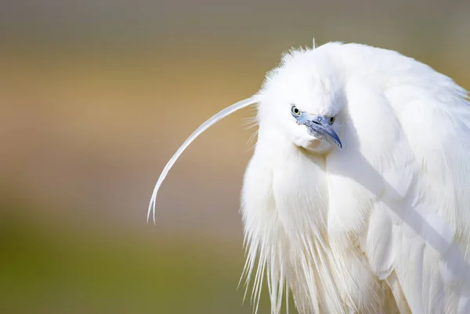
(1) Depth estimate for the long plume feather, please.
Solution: 0.731 metres
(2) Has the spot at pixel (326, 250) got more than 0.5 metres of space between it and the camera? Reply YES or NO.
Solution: YES
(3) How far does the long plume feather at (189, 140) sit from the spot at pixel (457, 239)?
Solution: 0.214 metres
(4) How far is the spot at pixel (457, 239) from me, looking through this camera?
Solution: 0.692 metres
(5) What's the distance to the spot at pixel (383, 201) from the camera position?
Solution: 0.678 metres
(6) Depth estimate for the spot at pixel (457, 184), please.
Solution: 0.686 metres
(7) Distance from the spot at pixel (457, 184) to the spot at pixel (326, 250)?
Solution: 0.108 metres
